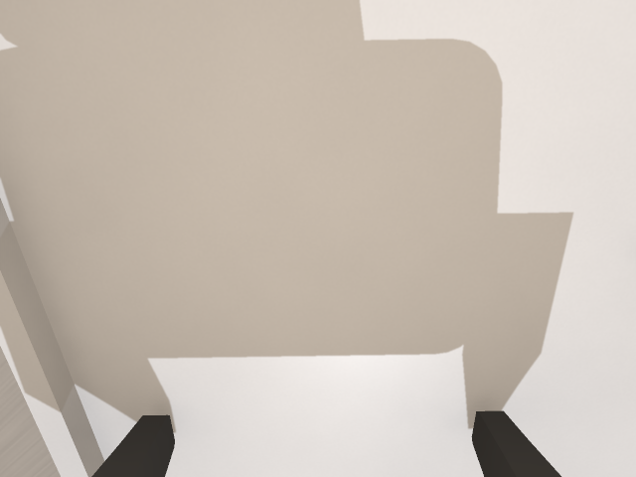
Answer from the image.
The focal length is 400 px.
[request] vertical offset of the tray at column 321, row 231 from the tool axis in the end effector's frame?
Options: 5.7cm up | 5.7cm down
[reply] 5.7cm up
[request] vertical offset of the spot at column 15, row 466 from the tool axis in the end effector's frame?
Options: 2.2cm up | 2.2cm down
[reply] 2.2cm down
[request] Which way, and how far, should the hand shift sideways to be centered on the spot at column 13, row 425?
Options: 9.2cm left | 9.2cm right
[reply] 9.2cm left
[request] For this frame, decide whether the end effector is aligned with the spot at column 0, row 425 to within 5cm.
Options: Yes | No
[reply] No
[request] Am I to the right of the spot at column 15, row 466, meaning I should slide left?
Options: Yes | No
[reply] Yes
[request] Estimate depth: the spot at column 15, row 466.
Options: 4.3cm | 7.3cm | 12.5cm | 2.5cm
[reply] 12.5cm
